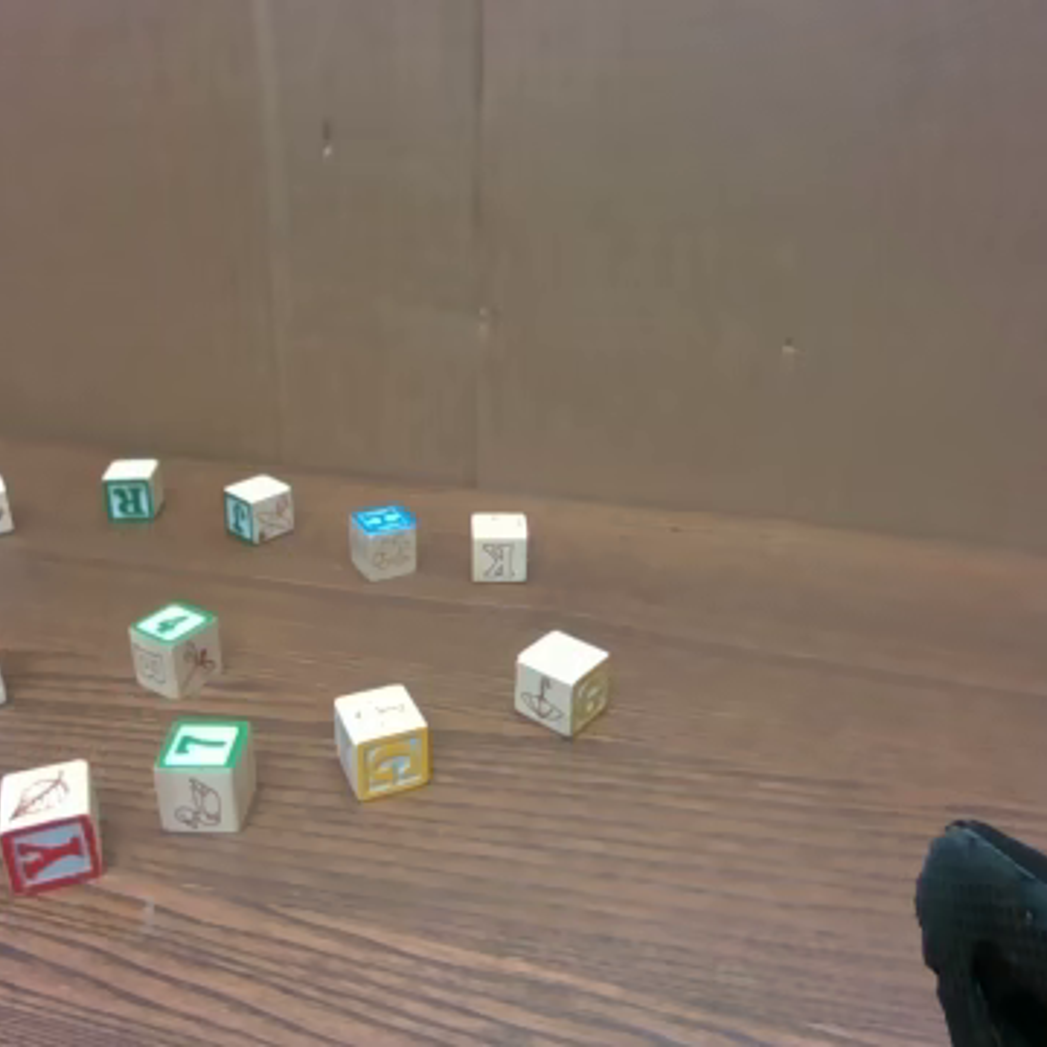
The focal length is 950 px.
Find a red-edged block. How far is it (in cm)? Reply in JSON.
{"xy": [50, 847], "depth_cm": 32.1}
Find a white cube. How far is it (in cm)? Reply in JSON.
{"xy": [559, 687], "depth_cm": 39.6}
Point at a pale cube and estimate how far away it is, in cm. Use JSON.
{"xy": [205, 760], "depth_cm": 34.4}
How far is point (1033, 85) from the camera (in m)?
0.47
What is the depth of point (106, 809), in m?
0.36
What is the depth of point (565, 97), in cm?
53.4
